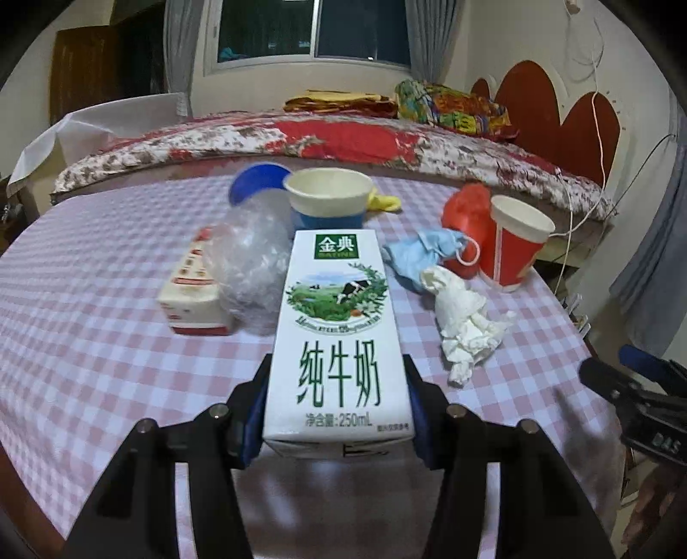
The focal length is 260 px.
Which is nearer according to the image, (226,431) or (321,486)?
(226,431)

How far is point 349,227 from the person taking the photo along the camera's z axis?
7.49 inches

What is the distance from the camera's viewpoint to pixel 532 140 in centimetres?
85.1

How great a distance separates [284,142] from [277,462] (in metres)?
0.535

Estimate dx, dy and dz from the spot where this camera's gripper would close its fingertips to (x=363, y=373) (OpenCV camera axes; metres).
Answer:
(0.010, -0.006, -0.038)

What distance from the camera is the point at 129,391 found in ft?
0.430

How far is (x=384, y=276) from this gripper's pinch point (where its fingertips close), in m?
0.050

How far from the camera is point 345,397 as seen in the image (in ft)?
0.279

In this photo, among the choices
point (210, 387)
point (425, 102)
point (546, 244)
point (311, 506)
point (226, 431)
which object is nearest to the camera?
point (226, 431)

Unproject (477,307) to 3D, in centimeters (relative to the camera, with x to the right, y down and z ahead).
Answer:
(9.6, 1.0, 16.0)

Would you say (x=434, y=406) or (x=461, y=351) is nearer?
(x=434, y=406)

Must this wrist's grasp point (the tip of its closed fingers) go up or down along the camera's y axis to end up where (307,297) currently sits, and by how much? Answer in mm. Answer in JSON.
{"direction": "up", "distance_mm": 33}

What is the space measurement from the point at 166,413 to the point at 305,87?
7.047 ft

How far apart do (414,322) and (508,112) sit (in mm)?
1581

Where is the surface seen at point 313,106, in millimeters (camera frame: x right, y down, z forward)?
(-100, -809, 933)

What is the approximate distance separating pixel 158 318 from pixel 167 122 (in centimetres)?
167.1

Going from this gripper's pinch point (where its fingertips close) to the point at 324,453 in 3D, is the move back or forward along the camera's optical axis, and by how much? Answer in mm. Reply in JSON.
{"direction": "back", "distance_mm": 43}

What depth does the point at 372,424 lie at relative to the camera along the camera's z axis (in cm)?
7.8

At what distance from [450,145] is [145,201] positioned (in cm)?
65.8

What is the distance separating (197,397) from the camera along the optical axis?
140mm

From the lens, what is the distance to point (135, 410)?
0.122 m

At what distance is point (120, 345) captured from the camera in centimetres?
15.7

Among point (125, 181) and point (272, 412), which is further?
point (125, 181)

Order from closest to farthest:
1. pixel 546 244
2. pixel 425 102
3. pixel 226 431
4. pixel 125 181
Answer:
pixel 226 431, pixel 125 181, pixel 546 244, pixel 425 102

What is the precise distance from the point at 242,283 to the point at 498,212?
0.713 feet

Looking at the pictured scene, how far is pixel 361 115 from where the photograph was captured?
34.89 inches

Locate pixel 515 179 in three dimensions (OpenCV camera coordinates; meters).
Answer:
(0.432, -0.273, 0.483)
